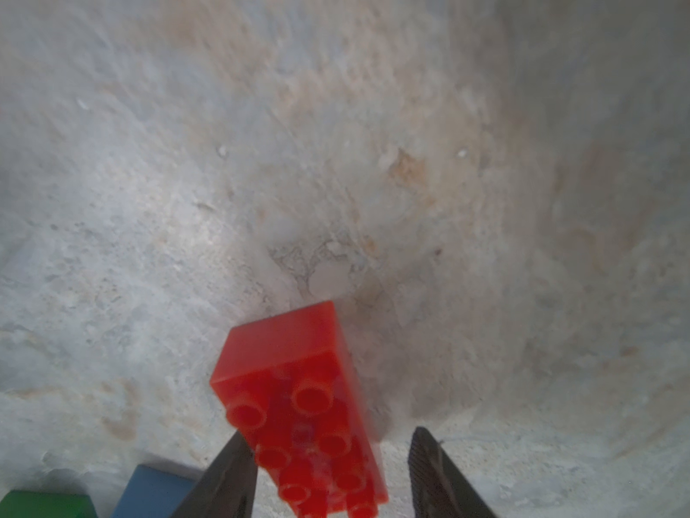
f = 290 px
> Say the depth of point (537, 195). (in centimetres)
7.4 centimetres
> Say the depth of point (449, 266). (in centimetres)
8.0 centimetres
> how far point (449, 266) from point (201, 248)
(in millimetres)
66 millimetres
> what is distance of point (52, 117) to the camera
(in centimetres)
5.9 centimetres
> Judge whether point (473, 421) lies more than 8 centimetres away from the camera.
yes
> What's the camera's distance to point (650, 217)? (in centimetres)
7.8 centimetres
